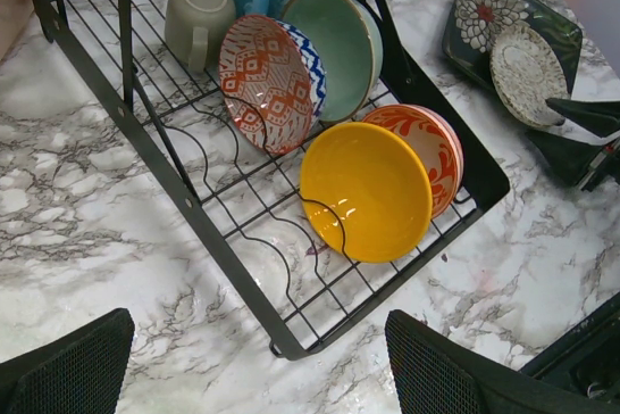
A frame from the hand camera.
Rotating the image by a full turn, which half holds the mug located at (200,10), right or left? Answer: left
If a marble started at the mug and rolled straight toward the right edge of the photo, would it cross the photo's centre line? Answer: yes
